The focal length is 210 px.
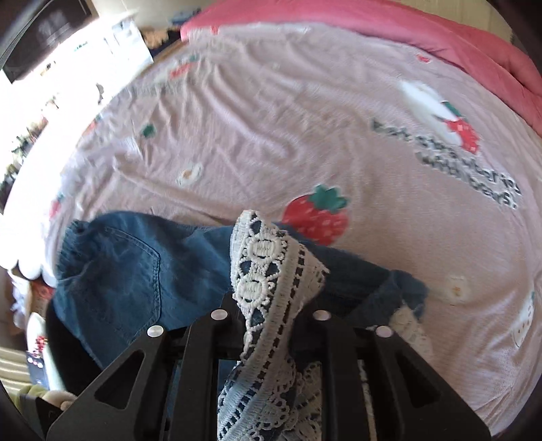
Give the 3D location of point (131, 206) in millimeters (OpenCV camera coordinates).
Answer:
(-179, -22, 228)

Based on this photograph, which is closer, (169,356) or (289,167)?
(169,356)

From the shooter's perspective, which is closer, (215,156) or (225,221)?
(225,221)

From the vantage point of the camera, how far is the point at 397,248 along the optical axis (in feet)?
0.505

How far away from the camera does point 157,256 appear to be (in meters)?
0.158

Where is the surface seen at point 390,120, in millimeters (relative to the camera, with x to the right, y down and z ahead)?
(153, -129, 205)

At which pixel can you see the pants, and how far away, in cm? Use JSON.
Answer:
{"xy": [128, 265], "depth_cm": 17.1}

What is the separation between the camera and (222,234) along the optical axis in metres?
0.162

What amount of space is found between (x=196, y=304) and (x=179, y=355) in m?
0.083

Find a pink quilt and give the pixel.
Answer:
[440, 30]

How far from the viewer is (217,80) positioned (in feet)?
0.990

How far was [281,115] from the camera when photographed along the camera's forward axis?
23.5 cm

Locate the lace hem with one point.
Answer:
(267,281)

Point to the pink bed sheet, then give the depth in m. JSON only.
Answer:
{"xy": [271, 118], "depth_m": 0.236}

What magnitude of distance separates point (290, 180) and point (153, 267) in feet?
0.497

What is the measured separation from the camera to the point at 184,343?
0.221ft

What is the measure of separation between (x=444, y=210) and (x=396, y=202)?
0.059m

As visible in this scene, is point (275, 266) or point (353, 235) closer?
point (275, 266)

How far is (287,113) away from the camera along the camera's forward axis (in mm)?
235

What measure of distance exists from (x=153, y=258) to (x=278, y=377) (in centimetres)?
14.3

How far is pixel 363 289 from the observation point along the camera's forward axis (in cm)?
12.0
